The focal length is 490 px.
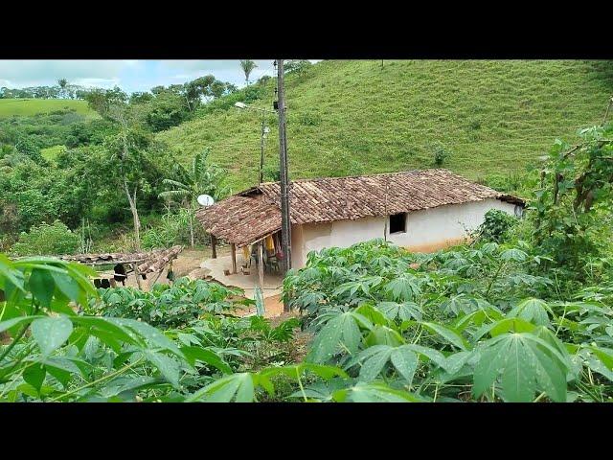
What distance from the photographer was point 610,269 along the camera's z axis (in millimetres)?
4230

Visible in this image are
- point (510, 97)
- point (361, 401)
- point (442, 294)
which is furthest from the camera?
point (510, 97)

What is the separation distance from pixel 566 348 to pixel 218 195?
16480 mm

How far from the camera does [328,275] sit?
134 inches

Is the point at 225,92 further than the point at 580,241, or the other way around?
the point at 225,92

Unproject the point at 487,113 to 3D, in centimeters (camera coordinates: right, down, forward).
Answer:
(910, -586, 2491)

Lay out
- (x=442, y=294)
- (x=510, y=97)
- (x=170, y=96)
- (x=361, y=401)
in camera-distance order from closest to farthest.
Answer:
1. (x=361, y=401)
2. (x=442, y=294)
3. (x=510, y=97)
4. (x=170, y=96)

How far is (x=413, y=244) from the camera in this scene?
14.2 metres

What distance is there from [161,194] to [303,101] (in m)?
14.7

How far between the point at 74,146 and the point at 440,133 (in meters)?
19.2

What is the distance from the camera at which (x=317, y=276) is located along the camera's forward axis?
3377 mm

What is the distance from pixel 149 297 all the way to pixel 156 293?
4.5 inches

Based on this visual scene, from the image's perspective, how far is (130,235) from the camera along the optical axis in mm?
17469

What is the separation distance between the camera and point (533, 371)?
2.37 feet

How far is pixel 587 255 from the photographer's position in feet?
14.5

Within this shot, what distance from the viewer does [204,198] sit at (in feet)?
47.6

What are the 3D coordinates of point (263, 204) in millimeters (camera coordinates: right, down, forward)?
(-1179, -702, 13672)

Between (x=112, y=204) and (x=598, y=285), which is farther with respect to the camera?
(x=112, y=204)

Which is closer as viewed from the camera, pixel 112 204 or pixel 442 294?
pixel 442 294

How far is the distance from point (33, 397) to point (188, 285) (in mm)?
3656

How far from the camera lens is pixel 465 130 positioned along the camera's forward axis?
24031 millimetres

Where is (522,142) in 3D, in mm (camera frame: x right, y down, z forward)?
(9839, -3993, 22516)

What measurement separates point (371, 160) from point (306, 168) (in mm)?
3107
